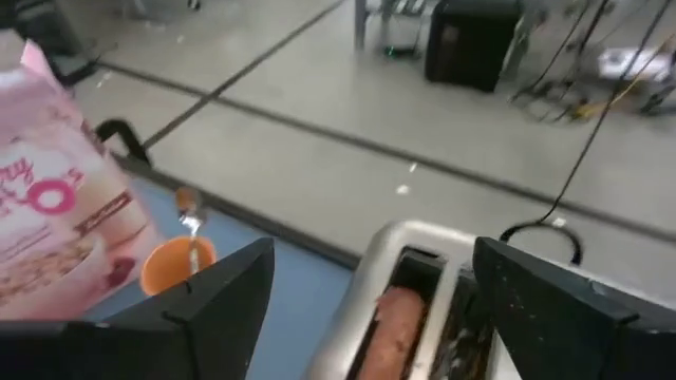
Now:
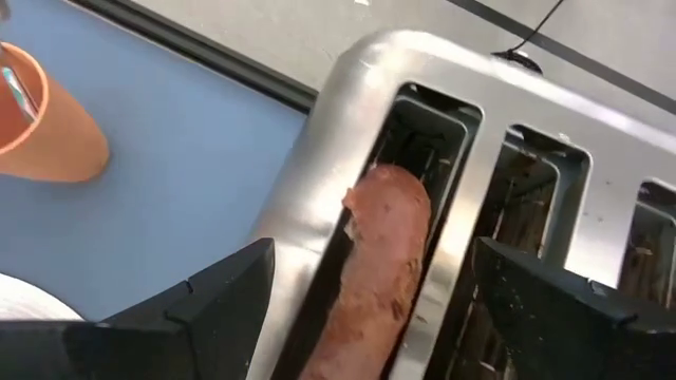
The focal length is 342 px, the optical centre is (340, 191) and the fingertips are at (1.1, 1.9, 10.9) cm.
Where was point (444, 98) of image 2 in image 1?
[426, 254]
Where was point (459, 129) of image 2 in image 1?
[437, 270]
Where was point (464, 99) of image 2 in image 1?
[436, 253]
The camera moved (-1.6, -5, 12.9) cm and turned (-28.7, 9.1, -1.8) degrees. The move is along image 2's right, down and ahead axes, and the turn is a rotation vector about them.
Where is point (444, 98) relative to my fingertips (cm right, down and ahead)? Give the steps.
In image 1: (426, 254)
Lens distortion: small
Without the rotation = (426, 254) rotated by (28.7, -9.1, 1.8) degrees = (372, 80)
Parallax in x = 372 − 444 = -72 px
Pixels from centre = 372 − 340 = 32 px
Depth = (focal length × move right − pixels from centre × move ahead) / parallax = (342 × (-1.6) − 32 × 12.9) / (-72) = (-547.2 − 412.8) / (-72) = -960 / (-72) = 13.3 cm
Right of the camera = (x − centre x) × depth / focal length = (444 − 340) × 13.3 / 342 = 4.0 cm
Down from the camera = (y − centre y) × depth / focal length = (98 − 191) × 13.3 / 342 = -3.6 cm
From the fingertips = (right, down, depth) − fingertips = (4.0, -3.6, 13.3) − (1.1, 1.9, 10.9) = (2.9, -5.5, 2.4) cm
If I closed now, would that point be between the fingertips? no
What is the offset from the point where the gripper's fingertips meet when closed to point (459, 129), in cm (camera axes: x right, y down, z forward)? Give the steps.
In image 1: (437, 270)
Lens distortion: small
Without the rotation = (437, 270) rotated by (28.7, -9.1, 1.8) degrees = (380, 97)
Parallax in x = 380 − 459 = -79 px
Pixels from centre = 380 − 340 = 40 px
Depth = (focal length × move right − pixels from centre × move ahead) / parallax = (342 × (-1.6) − 40 × 12.9) / (-79) = (-547.2 − 516) / (-79) = -1063.2 / (-79) = 13.5 cm
Right of the camera = (x − centre x) × depth / focal length = (459 − 340) × 13.5 / 342 = 4.7 cm
Down from the camera = (y − centre y) × depth / focal length = (129 − 191) × 13.5 / 342 = -2.4 cm
From the fingertips = (right, down, depth) − fingertips = (4.7, -2.4, 13.5) − (1.1, 1.9, 10.9) = (3.6, -4.3, 2.6) cm
If I closed now, would that point be between the fingertips? no
